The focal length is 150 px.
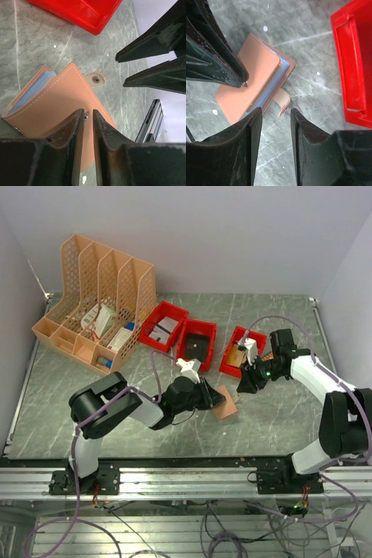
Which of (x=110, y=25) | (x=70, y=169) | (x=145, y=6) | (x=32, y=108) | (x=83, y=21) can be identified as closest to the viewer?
(x=70, y=169)

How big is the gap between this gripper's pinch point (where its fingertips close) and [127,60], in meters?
0.080

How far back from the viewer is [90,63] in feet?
0.815

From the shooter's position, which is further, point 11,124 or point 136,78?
point 136,78

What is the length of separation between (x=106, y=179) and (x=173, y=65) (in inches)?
4.48

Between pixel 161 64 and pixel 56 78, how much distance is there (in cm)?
9.6

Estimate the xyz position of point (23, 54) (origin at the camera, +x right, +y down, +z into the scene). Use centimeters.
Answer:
(-7.1, -4.0, 15.2)

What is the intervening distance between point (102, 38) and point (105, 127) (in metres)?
0.229

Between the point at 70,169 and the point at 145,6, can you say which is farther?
the point at 145,6

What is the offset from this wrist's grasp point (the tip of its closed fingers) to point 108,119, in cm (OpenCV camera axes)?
(2.1, 1.2, 3.7)

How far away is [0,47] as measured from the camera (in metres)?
0.135

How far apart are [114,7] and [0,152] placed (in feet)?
0.702

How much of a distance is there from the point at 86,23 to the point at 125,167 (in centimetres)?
18.8

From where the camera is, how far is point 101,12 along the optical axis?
7.94 inches

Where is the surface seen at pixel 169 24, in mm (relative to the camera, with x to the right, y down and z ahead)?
(71, -64, 143)

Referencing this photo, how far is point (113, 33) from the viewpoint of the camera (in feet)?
1.086

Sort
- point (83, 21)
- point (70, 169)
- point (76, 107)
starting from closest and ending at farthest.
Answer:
point (70, 169)
point (76, 107)
point (83, 21)

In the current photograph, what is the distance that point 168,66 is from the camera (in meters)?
0.137

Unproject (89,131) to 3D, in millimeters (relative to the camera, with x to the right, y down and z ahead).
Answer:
(-4, 41, 162)

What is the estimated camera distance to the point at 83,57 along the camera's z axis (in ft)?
0.763

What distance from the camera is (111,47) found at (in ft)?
1.028

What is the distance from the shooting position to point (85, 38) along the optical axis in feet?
0.798

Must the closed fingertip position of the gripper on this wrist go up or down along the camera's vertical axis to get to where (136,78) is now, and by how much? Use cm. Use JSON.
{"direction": "up", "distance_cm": 3.4}

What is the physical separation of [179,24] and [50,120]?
15.2 centimetres

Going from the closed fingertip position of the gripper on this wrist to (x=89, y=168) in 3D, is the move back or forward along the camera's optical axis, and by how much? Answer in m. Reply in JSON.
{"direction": "forward", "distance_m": 0.067}

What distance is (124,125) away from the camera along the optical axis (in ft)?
1.066
